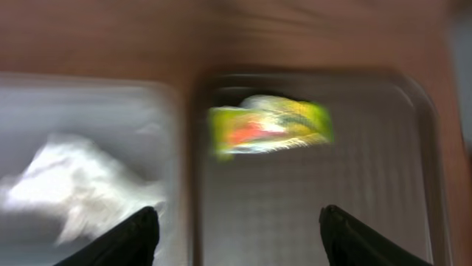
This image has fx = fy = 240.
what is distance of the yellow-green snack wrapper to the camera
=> That's 10.2 in.
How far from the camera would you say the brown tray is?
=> 11.2 in.
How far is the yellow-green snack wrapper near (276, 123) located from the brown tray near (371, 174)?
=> It comes to 5.3 in.
